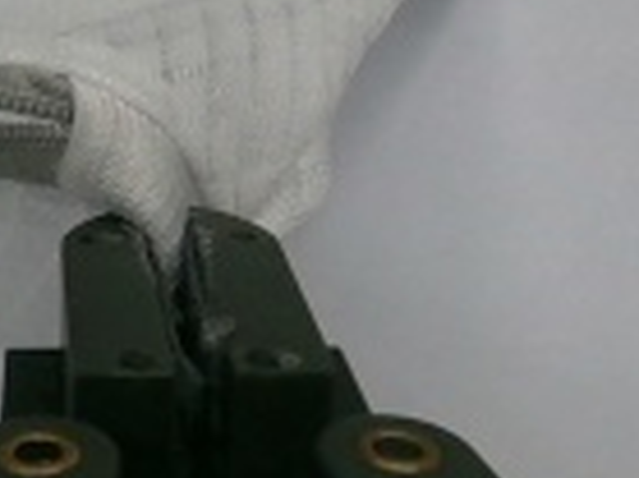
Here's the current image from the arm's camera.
The actual distance between the spot at pixel x=213, y=108 and the spot at pixel x=190, y=241 is close to 2.7 centimetres.
Along the camera's viewing axis, the spot at pixel x=462, y=314 is 19.4 centimetres out.
Measured in 3D, the distance from the spot at pixel x=181, y=356 to the spot at pixel x=595, y=158 is 15.6 centimetres.
